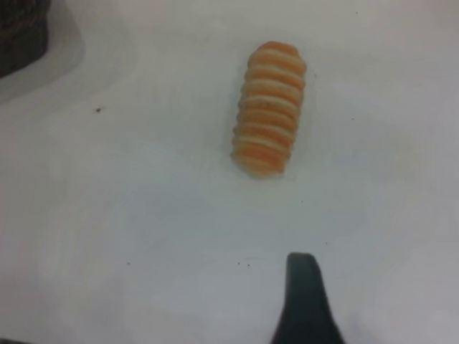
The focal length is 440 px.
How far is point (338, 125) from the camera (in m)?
0.466
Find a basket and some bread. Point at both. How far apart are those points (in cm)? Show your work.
Basket: pixel (21, 32), depth: about 44.8 cm
Bread: pixel (269, 107), depth: about 43.0 cm
Offset across the image: about 26.2 cm
Depth offset = 44.8 - 43.0 = 1.8 cm
Total distance = sqrt(offset across the image^2 + depth offset^2) = sqrt(26.2^2 + 1.8^2) = 26.3 cm
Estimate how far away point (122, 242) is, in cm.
43.4
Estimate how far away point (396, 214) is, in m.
0.432
